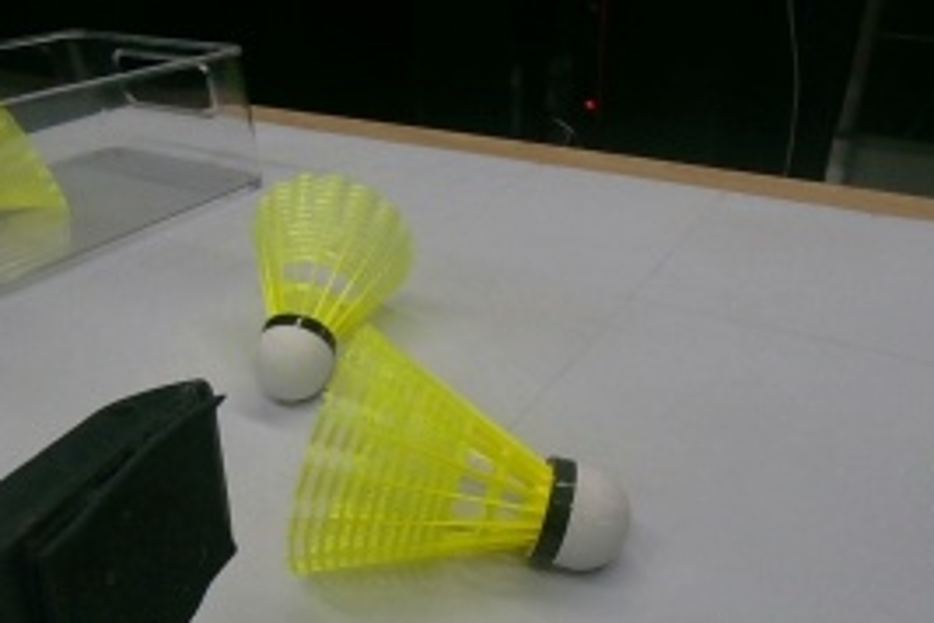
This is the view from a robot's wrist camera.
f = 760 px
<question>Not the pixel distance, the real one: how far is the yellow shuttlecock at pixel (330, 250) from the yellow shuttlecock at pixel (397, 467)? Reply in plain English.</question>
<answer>Just about 12.3cm.</answer>
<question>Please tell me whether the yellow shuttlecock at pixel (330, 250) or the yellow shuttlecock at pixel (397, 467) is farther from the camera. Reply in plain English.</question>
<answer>The yellow shuttlecock at pixel (330, 250) is the more distant one.</answer>
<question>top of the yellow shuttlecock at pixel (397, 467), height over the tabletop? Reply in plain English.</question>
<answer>Its top is 5.5cm up.</answer>
